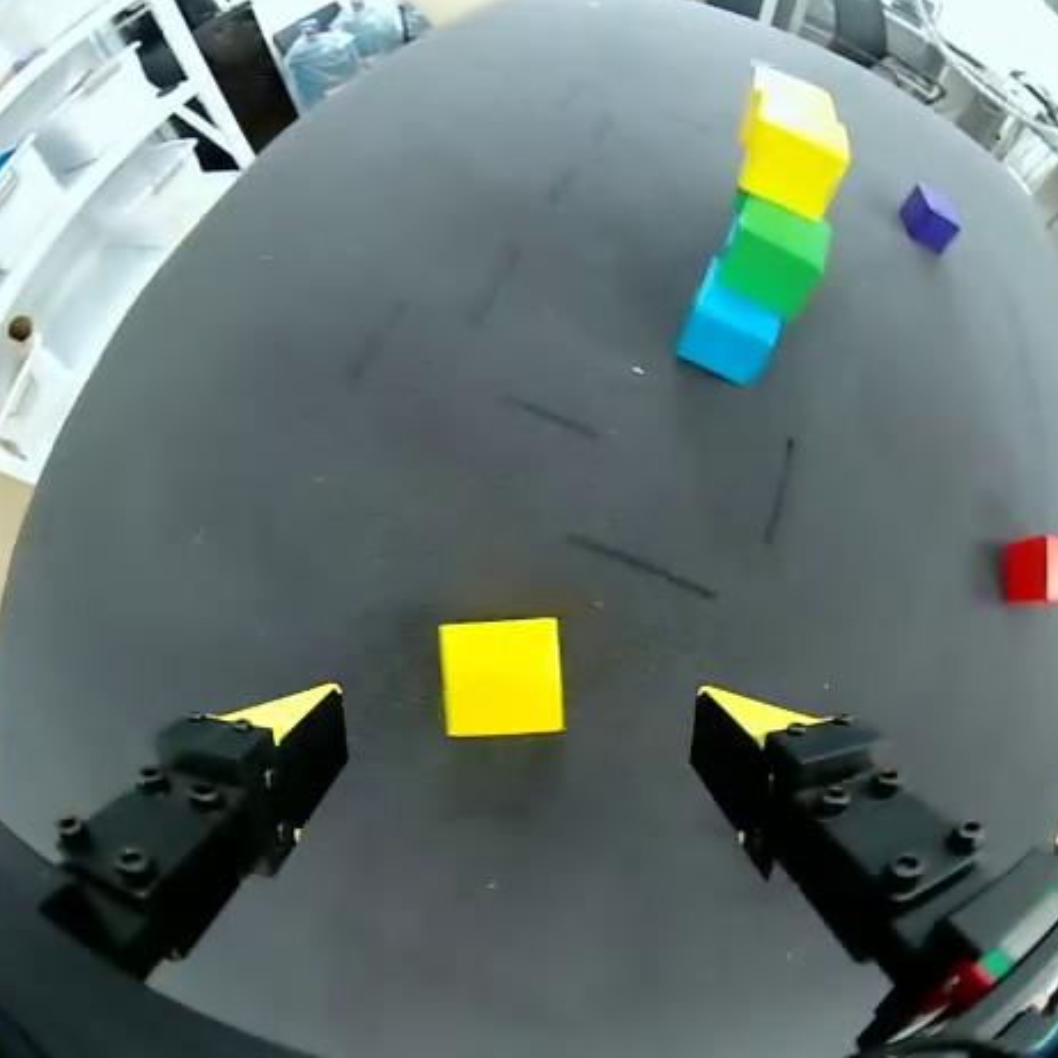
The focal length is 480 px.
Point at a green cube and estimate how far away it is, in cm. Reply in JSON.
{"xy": [772, 265], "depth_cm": 12.2}
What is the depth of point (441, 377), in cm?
17.2
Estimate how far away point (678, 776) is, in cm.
13.6
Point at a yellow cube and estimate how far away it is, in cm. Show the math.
Pixel: (501, 666)
Endpoints: (444, 682), (559, 674)
Size in pixels = √((559 − 444)² + (682 − 674)²) = 115 px
Actual size ≈ 3.0 cm
Depth = focal length × actual size / size in pixels = 480 × 3.0 / 115 = 12.5 cm
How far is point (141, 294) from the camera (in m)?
0.199
